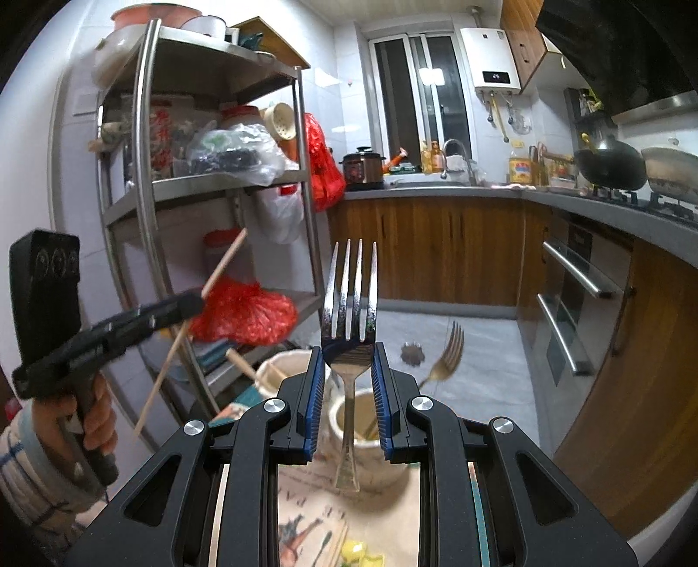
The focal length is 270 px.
Query: For this image, determine the depth of the grey counter at (436, 192). A rough figure will do. Answer in a sentence.
Result: The grey counter at (436, 192) sits 135 cm from the camera.
Query: the point at (369, 158) or the silver fork at (350, 355) nearer to camera
Answer in a sentence.
Result: Of the silver fork at (350, 355) and the point at (369, 158), the one nearer the lens is the silver fork at (350, 355).
Query: Tell me the distance from the viewpoint to the point at (378, 466). A rough figure will do. Answer in a sentence.
Result: The point at (378, 466) sits 22 cm from the camera.
Query: I'd like the distance from the camera to the point at (140, 194). A rough figure will do. Answer in a sentence.
Result: In this image, the depth of the point at (140, 194) is roughly 34 cm.
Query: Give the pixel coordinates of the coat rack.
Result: I can't tell, because I don't see any coat rack.
Query: Locate a steel shelf rack and estimate the distance from the camera (centimetres).
Result: (144, 175), 33 cm
